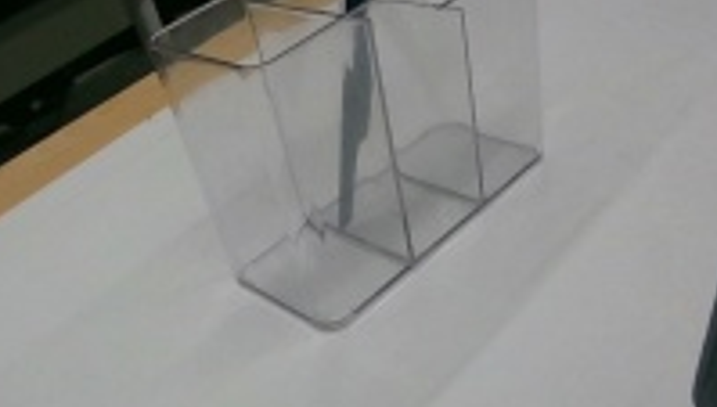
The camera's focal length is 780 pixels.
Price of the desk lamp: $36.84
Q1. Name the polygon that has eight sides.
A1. Octagon

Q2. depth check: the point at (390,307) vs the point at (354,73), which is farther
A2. the point at (390,307)

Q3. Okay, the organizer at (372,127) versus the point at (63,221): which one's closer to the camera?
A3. the organizer at (372,127)

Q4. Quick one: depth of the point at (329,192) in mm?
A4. ~249 millimetres

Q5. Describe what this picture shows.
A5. A clear plastic holder divided into three compartments stands on a white surface, with a tan edge and a dark area behind it.

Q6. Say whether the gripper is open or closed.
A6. Can't tell from this photo

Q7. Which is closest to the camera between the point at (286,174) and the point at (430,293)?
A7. the point at (286,174)

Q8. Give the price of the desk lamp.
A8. $36.84

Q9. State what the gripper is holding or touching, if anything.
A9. No gripper can be clearly made out, so nothing can be seen being held.

